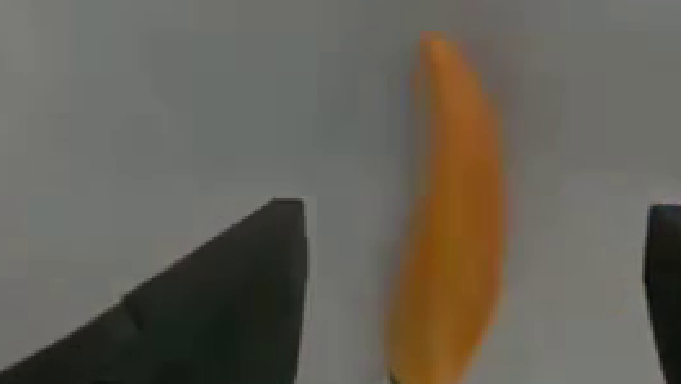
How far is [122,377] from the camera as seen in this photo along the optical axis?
0.212 feet

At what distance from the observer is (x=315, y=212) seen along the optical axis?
0.132 m

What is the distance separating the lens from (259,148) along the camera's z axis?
12.8 centimetres

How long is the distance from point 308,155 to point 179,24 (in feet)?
0.089

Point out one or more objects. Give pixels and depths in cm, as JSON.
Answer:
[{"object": "orange pepper", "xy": [447, 225], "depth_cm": 12.7}]

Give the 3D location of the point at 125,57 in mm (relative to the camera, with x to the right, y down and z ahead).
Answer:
(-31, -20, 123)

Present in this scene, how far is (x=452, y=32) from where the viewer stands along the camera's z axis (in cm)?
11.9

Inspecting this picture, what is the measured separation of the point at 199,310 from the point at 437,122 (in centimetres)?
5.7

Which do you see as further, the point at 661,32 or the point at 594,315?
the point at 594,315

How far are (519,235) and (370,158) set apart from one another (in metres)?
0.027

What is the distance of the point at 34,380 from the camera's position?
0.065 metres

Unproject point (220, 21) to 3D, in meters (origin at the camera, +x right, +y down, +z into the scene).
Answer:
(-0.017, -0.025, 0.120)

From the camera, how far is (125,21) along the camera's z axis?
0.120 metres

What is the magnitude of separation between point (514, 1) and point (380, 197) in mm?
36

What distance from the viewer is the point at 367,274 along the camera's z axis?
13.6 cm

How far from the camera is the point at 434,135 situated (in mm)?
124
